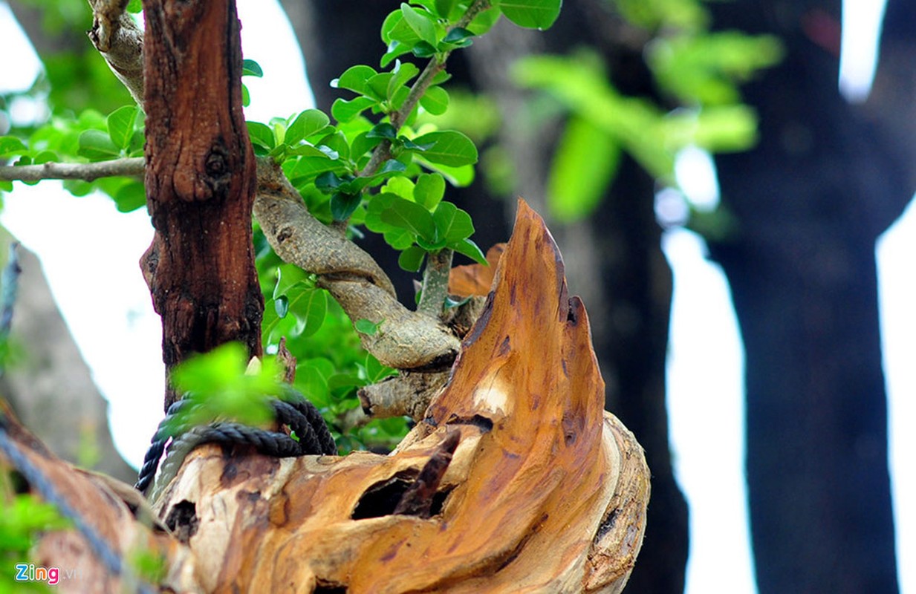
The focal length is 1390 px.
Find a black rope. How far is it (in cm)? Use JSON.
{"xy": [236, 433], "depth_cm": 70.8}
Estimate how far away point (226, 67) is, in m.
0.69
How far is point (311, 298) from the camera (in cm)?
86.1
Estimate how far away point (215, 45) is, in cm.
68.5
